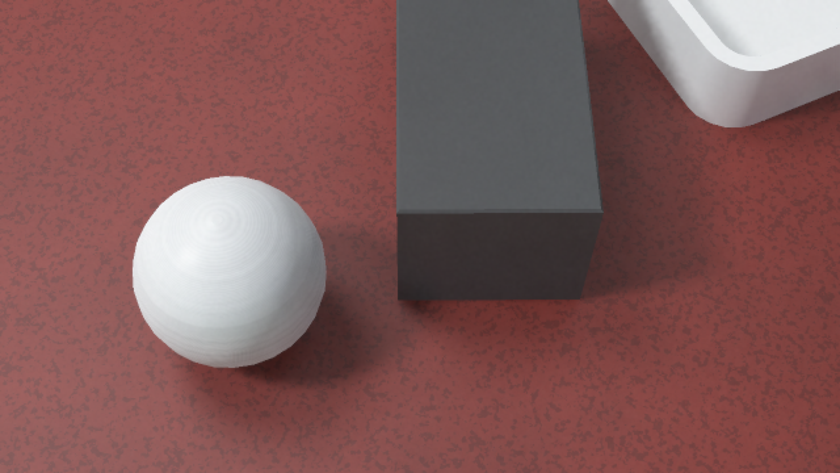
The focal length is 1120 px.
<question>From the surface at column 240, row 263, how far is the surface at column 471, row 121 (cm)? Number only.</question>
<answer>8.2</answer>
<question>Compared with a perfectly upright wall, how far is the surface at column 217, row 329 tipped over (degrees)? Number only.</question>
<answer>27</answer>
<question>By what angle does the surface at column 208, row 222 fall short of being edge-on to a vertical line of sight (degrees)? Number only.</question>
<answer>82</answer>
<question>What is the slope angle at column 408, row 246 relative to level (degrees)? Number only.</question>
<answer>90</answer>
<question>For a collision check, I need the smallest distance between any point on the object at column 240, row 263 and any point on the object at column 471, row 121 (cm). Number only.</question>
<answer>2.2</answer>
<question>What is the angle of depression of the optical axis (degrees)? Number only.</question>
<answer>58</answer>
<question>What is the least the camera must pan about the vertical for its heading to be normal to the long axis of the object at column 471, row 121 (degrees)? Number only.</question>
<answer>89</answer>
